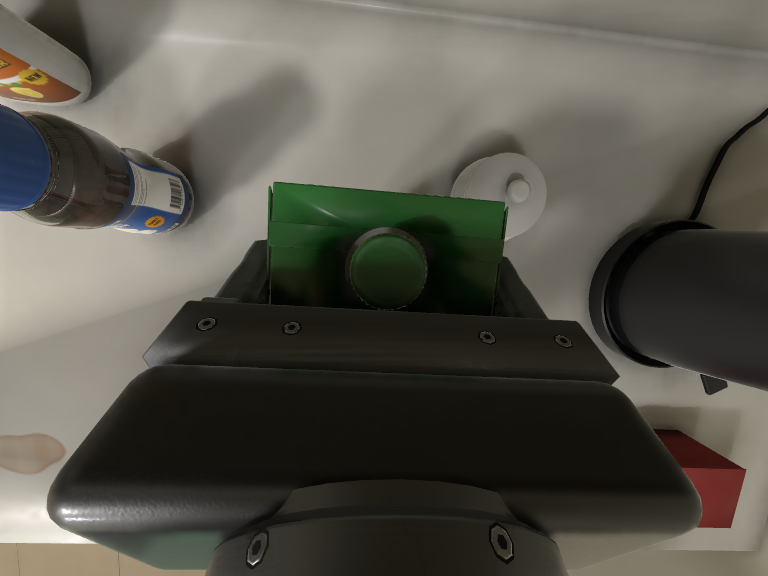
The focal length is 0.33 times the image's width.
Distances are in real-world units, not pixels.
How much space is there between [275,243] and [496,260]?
0.084 metres

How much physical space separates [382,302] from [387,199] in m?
0.039

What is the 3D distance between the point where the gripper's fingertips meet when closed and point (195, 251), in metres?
0.272

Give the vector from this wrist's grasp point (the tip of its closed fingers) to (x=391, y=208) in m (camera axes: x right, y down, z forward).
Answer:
(0.004, -0.001, -0.056)

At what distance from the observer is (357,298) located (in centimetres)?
10.8

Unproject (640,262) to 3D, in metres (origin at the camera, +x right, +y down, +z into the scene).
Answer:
(0.284, -0.028, 0.314)

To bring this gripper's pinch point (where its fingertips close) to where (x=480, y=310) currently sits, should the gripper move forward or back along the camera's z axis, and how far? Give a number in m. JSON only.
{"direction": "back", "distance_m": 0.049}

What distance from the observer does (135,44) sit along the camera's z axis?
0.967 ft

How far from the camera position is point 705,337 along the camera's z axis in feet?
0.826

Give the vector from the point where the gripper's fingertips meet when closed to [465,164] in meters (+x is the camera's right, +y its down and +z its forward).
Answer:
(0.095, -0.115, 0.167)

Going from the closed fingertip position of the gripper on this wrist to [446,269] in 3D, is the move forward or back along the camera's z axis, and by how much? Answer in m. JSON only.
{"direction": "back", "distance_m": 0.052}

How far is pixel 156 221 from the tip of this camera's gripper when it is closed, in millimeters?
253

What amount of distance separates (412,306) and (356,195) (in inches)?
1.85

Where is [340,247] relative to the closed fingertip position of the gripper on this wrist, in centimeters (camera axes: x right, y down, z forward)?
(-1.5, 1.4, -5.6)

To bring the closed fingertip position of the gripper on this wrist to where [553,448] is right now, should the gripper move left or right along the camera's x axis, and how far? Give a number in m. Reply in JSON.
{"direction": "right", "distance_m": 0.032}

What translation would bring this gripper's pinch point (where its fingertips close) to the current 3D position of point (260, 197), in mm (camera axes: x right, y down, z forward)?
(-139, -74, 160)

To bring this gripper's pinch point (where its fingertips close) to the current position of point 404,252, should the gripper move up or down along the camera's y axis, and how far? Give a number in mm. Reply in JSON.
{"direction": "down", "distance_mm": 17}

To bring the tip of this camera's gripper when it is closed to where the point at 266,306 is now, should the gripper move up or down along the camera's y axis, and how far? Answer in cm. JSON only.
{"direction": "down", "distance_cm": 3.4}

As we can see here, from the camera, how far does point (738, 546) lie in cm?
42.5

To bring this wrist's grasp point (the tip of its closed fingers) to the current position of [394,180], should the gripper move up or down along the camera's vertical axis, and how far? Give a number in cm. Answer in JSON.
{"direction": "up", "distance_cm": 9.5}
